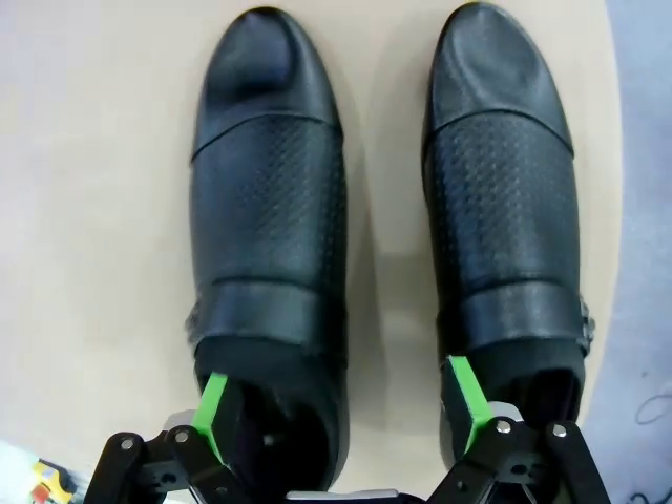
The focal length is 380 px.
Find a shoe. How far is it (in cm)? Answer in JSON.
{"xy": [269, 221], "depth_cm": 16.2}
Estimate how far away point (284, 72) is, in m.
0.171
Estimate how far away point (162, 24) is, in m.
0.195
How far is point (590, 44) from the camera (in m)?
0.170
